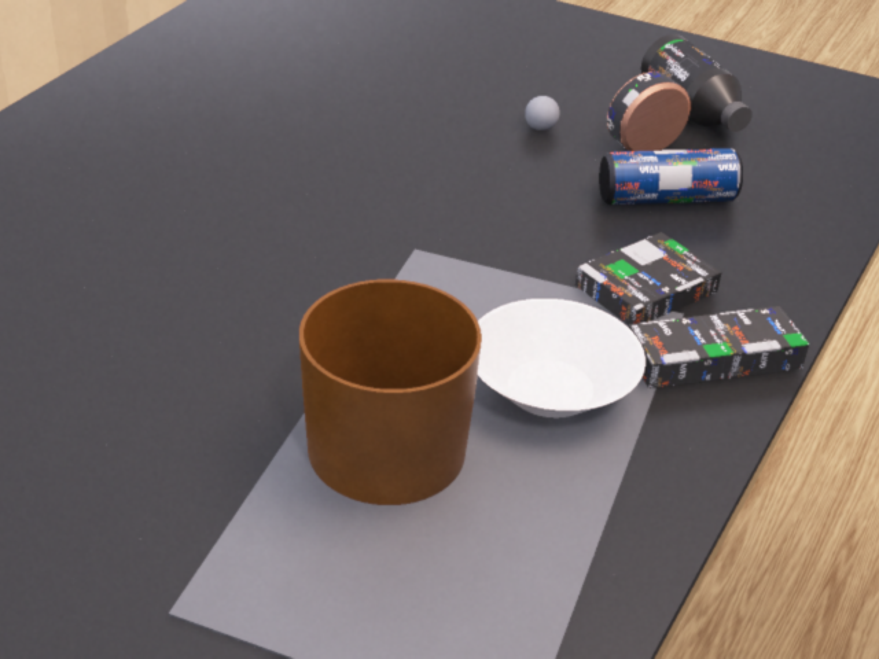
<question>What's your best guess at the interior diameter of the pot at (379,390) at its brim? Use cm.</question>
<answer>13.0 cm</answer>
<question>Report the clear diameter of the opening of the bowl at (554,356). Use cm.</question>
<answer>13.9 cm</answer>
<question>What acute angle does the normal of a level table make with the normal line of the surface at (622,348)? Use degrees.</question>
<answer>48°</answer>
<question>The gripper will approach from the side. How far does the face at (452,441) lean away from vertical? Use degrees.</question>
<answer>3°</answer>
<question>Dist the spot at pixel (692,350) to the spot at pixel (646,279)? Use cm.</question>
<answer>11.0 cm</answer>
